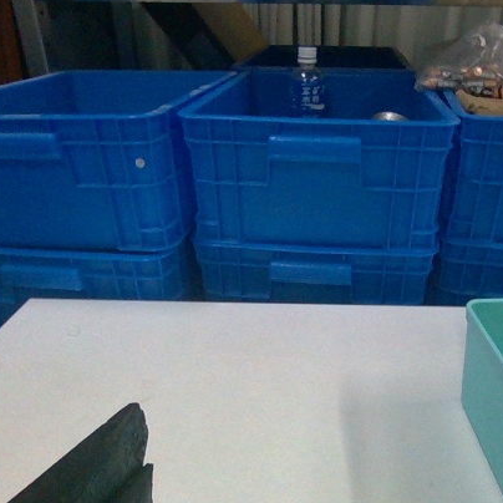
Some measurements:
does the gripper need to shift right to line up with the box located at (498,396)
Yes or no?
yes

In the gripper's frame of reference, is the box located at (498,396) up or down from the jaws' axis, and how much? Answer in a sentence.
The up/down offset of the box located at (498,396) from the tool axis, in gripper coordinates, is 178 millimeters down.

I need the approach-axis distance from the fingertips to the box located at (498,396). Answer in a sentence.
The axial distance from the jaws to the box located at (498,396) is 202 millimeters.

